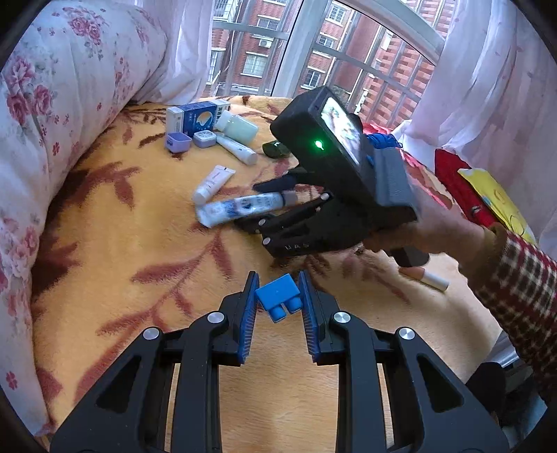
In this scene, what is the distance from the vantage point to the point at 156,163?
0.233 meters

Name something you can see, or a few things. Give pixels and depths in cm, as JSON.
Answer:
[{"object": "little blue block", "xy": [277, 294], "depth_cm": 10.0}, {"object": "lipstick-like stick", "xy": [422, 276], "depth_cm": 23.5}]

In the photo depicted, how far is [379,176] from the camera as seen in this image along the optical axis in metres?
0.142

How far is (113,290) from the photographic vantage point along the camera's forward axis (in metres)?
0.126

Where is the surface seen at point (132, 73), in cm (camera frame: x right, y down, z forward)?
(-22.4, -23.2, 20.2)

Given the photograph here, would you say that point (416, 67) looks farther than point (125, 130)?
Yes

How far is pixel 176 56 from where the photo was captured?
0.344 meters

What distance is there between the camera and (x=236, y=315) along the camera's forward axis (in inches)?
3.14

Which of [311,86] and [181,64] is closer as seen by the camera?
[181,64]

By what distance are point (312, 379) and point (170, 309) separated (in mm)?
114

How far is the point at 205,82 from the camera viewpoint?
0.416m

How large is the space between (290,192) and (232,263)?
117 mm

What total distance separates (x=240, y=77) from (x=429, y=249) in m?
0.661

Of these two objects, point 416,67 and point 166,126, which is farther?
point 416,67

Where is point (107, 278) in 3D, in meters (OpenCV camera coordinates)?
(-0.143, 0.043, 0.131)

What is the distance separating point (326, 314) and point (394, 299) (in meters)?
0.164

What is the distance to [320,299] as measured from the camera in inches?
3.52

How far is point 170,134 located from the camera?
0.846 feet
